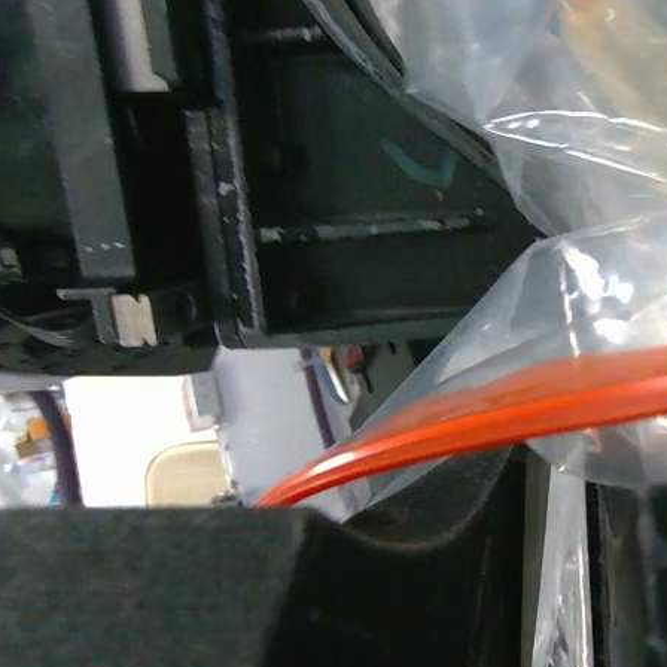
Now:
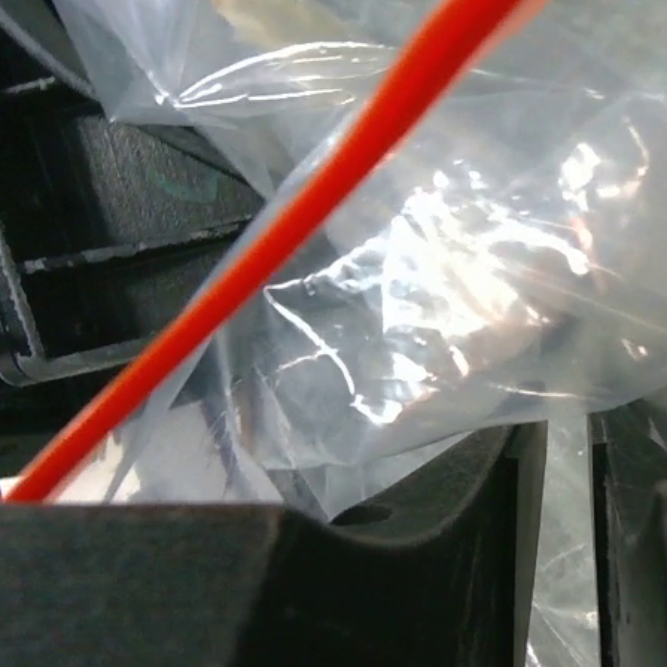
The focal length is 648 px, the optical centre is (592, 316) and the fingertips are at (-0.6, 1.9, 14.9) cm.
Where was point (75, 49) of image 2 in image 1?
[362, 13]
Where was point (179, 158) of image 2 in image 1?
[422, 135]
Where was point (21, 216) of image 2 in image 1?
[258, 174]
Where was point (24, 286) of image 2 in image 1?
[258, 255]
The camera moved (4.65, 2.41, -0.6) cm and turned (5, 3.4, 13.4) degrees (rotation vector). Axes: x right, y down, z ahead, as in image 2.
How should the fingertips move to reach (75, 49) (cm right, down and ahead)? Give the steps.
In image 1: (362, 13)
Lens distortion: small
Corrected for the turn = (362, 13) rotated by (-5, -3.4, -13.4) degrees = (269, 137)
Shift in x = 269 - 75 = 194 px
Pixels from centre = 269 - 592 = -323 px
Depth = (focal length × move right - pixels from centre × move ahead) / shift = (648 × 4.65 - (-323) × (-0.6)) / 194 = (3013.2 - 193.8) / 194 = 2819.4 / 194 = 14.5 cm
Right of the camera ≈ -11.7 cm
Down from the camera ≈ -6.1 cm
From the fingertips = (right, down, depth) - fingertips = (-11.7, -6.1, 14.5) - (-0.6, 1.9, 14.9) = (-11.1, -8.0, -0.4) cm
Would closing now pinch that exact spot? no
